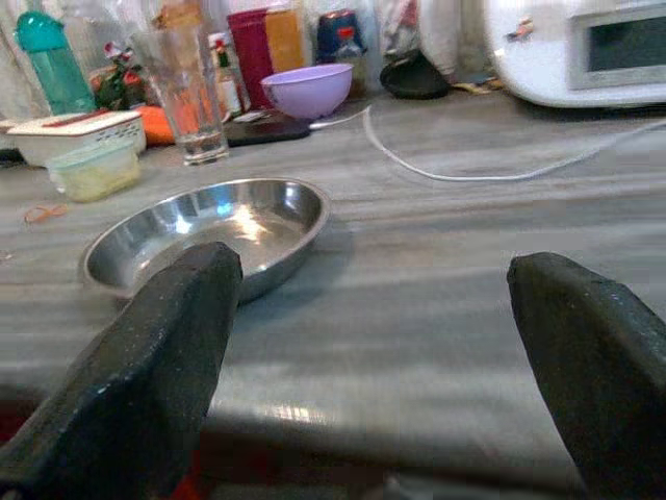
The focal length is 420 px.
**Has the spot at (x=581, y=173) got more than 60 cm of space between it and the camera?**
no

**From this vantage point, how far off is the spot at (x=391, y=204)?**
The photo places the spot at (x=391, y=204) at a depth of 33 cm.

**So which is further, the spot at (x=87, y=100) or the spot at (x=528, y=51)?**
Given the spot at (x=87, y=100) and the spot at (x=528, y=51), the farther one from the lens is the spot at (x=87, y=100).

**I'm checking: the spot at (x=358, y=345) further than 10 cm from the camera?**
yes

